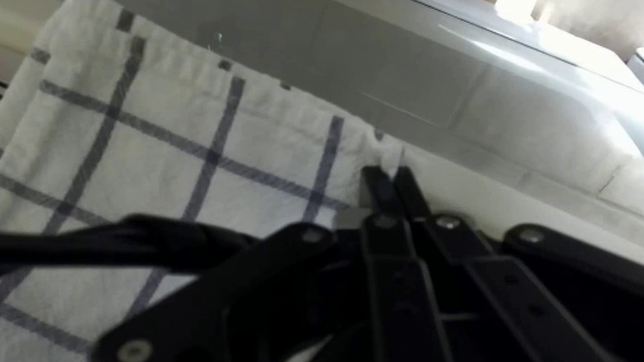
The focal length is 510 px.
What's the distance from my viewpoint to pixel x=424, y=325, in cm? 9.3 cm
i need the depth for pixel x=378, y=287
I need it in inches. 4.1 in
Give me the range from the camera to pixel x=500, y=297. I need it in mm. 102 mm
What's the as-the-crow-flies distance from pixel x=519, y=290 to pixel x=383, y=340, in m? 0.034 m
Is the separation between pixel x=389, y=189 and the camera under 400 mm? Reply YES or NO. YES
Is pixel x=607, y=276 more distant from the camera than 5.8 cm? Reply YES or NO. YES
